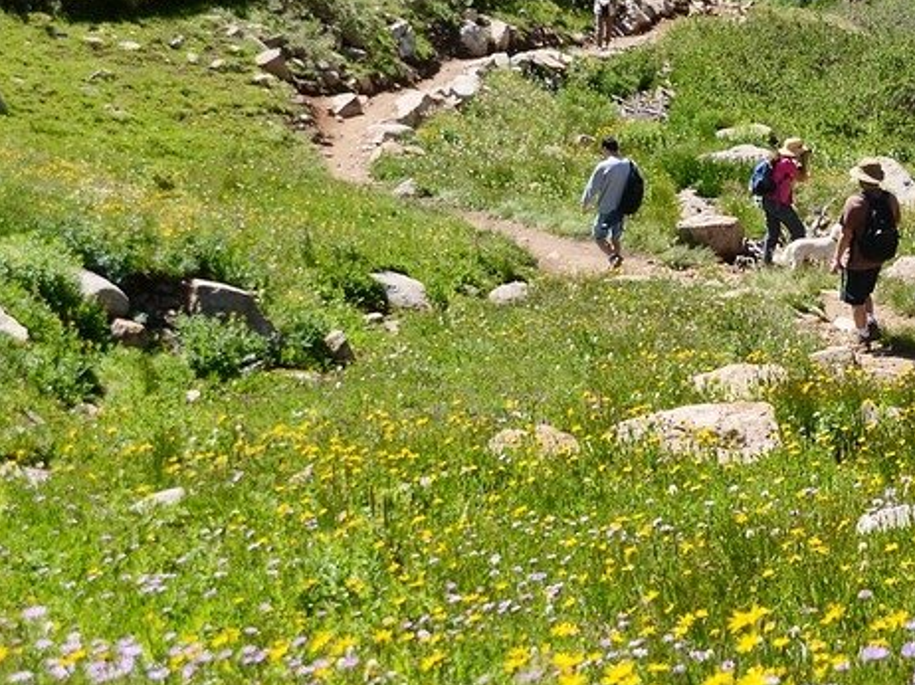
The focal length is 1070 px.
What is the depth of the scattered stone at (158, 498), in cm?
732.0
